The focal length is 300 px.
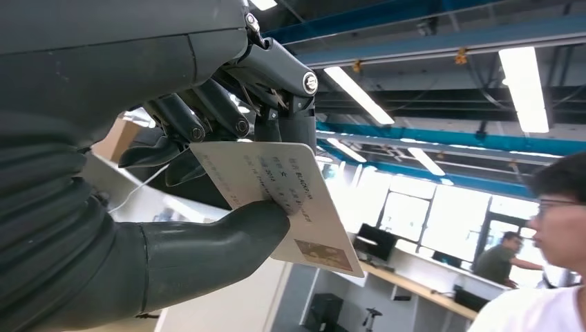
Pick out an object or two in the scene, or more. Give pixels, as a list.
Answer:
- id card [283, 200]

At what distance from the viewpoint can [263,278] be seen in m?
0.48
